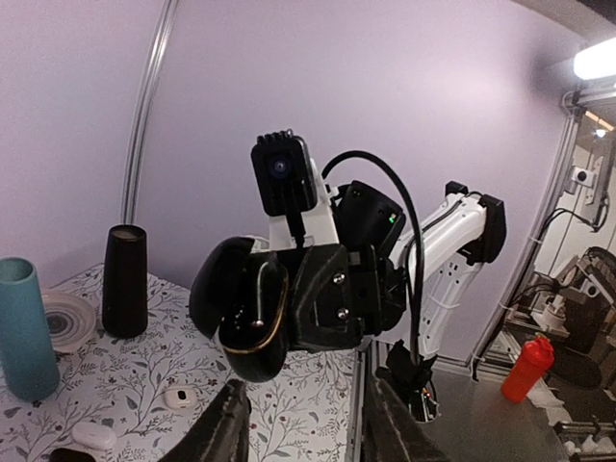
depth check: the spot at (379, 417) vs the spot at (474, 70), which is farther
the spot at (474, 70)

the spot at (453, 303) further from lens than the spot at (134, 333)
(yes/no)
no

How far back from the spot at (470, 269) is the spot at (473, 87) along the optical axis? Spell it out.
sixteen centimetres

